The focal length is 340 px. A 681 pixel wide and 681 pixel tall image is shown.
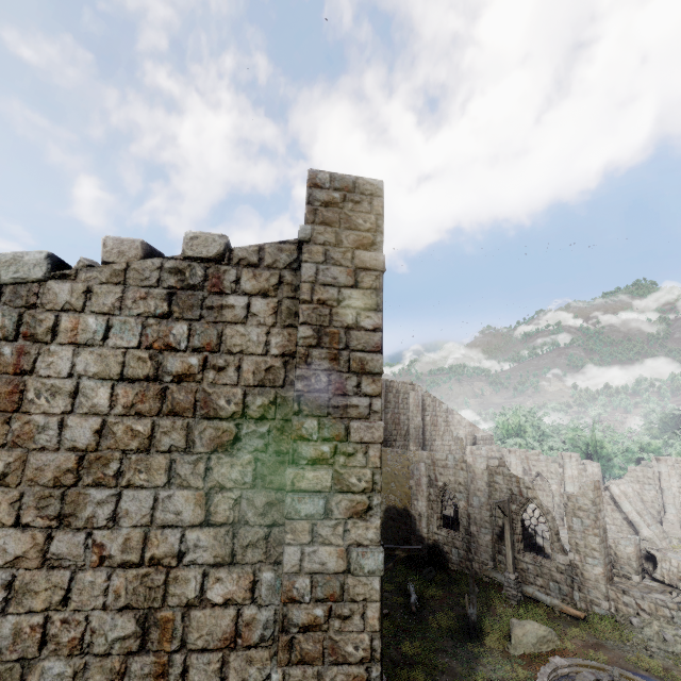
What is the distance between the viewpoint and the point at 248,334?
522 centimetres

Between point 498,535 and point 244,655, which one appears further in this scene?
point 498,535

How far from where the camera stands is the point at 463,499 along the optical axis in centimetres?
2188

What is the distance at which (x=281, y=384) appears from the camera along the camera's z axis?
5133 millimetres

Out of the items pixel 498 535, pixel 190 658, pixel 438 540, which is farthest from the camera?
pixel 438 540

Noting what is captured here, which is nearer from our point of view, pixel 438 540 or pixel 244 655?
pixel 244 655

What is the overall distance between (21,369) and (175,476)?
257 cm

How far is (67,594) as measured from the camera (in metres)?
4.23

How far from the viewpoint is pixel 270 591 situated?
14.9 feet

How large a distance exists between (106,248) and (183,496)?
3812 millimetres

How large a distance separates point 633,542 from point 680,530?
13777 millimetres

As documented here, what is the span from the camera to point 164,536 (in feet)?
14.8

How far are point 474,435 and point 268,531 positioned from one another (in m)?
37.6

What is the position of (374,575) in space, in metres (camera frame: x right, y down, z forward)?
(0.44, 3.10, 4.50)

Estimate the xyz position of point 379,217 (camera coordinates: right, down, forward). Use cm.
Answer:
(64, -204, 565)

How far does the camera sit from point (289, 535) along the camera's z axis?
448cm

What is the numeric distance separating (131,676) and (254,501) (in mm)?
2349

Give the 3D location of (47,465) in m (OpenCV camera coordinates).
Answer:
(-3.87, 1.65, 4.49)

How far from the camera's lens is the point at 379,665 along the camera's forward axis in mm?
4301

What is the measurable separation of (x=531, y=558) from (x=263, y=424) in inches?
812

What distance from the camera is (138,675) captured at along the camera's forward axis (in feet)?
13.6

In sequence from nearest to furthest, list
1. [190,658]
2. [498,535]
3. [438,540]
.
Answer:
[190,658] < [498,535] < [438,540]

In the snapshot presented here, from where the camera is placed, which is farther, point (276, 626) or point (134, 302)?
point (134, 302)
